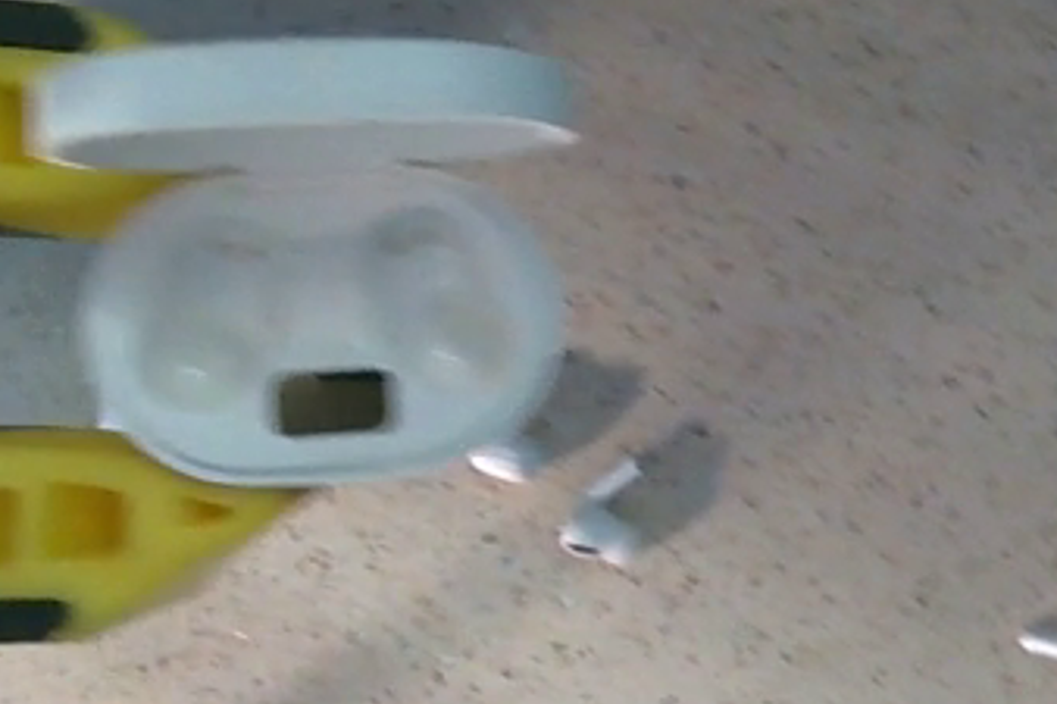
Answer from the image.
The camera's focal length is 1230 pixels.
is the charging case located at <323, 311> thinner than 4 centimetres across No.
